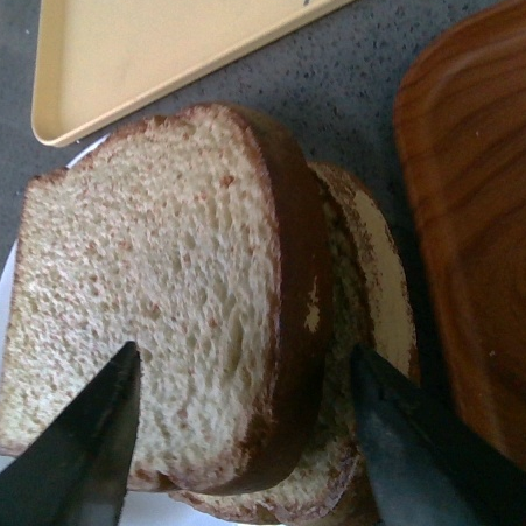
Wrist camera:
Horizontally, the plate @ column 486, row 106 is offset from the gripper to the right.
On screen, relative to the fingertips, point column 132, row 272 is higher.
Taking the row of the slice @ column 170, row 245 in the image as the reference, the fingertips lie below it.
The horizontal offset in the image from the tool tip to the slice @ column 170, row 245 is 0.7 inches to the left.
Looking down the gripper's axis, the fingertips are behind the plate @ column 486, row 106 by 3.0 inches.
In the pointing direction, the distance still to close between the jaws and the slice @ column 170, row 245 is 1.3 inches.
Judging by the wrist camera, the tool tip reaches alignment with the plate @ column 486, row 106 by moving up.
